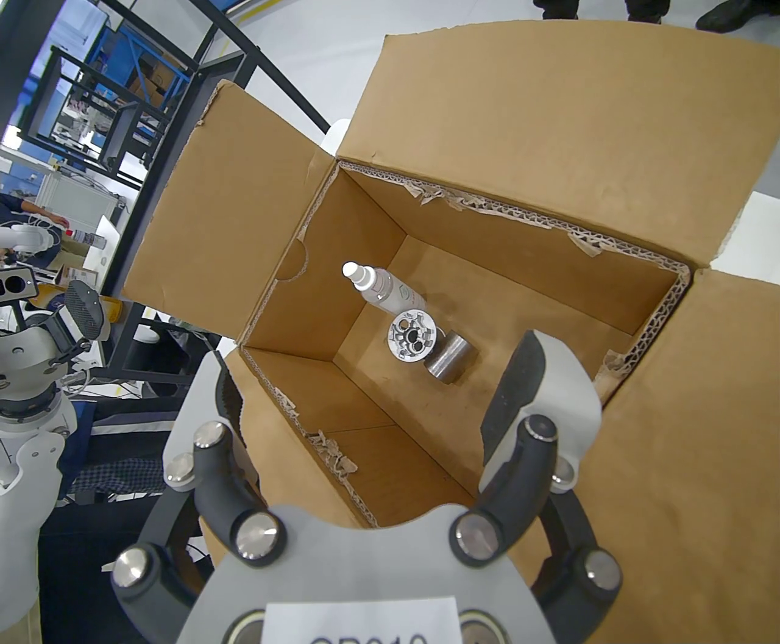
<question>If the robot kept only the left half of the image, would the part of the box near (534, 177) still be visible?</question>
<answer>no</answer>
<question>Pushing the box near (534, 177) from its left side in the image, would it travel toward the edge or the middle of the photo?</question>
<answer>the edge</answer>
